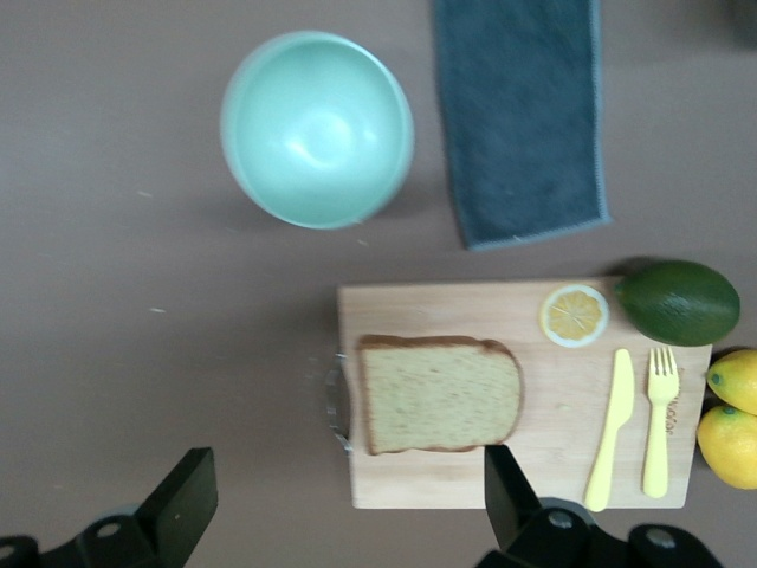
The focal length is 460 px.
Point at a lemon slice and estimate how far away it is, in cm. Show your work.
Pixel: (574, 316)
Edges: (550, 339), (598, 291)
Apparent size = √((598 - 550)² + (339 - 291)²) = 68 px
True size ≈ 5.7 cm
Distance from the camera = focal length × true size / apparent size = 460 × 5.7 / 68 = 38.6 cm
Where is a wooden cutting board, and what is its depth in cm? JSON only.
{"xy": [552, 443], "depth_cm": 43.9}
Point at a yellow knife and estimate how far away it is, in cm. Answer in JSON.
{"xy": [621, 391], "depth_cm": 41.7}
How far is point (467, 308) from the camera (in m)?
0.407
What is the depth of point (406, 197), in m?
0.391
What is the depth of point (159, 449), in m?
0.475
